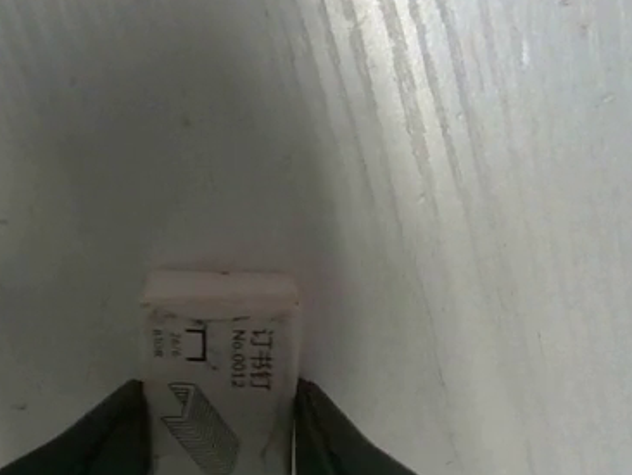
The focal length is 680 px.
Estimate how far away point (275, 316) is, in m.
0.126
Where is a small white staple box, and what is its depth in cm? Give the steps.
Location: (218, 346)
Endpoints: (147, 399), (292, 399)
Size in pixels = 292 - 147 = 145 px
True size: about 2.9 cm
Distance = focal length * true size / size in pixels = 680 * 2.9 / 145 = 13.6 cm
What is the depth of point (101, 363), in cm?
14.6
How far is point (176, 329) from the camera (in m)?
0.128
